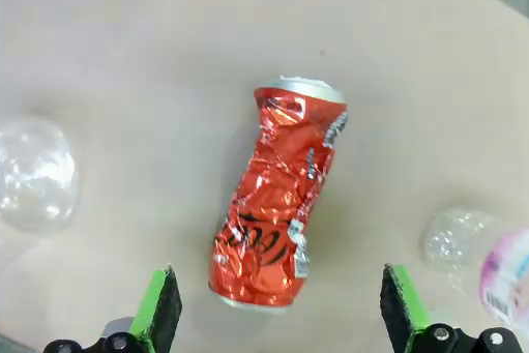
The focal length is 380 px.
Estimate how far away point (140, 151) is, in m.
0.224
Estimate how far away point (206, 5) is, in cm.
21.8
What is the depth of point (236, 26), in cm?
22.2
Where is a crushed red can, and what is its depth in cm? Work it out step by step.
Position in the image: (260, 262)
Endpoints: (248, 305), (305, 78)
Span in the image = sqrt((305 - 248)^2 + (305 - 78)^2) = 234 px
True span: about 12.3 cm
Depth = focal length * true span / span in the image = 380 * 12.3 / 234 = 20.0 cm
